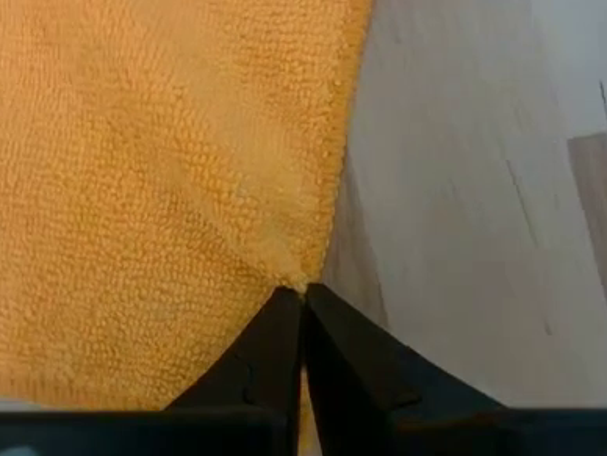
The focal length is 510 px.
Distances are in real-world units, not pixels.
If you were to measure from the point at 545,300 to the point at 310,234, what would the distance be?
0.049m

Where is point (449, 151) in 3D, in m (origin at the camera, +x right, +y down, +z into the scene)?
(0.030, -0.016, 0.107)

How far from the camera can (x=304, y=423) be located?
107mm

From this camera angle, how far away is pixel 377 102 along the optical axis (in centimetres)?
10.8

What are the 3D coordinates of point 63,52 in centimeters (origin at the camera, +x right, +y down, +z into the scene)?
(-5.4, -3.9, 10.8)

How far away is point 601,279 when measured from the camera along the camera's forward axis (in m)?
0.107

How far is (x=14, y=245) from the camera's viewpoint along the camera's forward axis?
0.107m

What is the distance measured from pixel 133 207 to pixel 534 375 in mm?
90

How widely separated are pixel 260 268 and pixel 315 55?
0.153 feet

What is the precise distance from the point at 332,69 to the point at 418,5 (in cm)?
2.2

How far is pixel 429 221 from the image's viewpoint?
108 mm

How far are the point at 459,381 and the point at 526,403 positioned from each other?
50mm

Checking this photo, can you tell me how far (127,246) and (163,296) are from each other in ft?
0.044

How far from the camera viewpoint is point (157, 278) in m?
0.107

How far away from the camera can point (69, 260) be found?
0.107 metres

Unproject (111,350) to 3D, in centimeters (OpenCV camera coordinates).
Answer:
(-4.2, 2.7, 10.7)

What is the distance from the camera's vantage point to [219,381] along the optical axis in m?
0.065

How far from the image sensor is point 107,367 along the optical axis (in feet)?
0.351
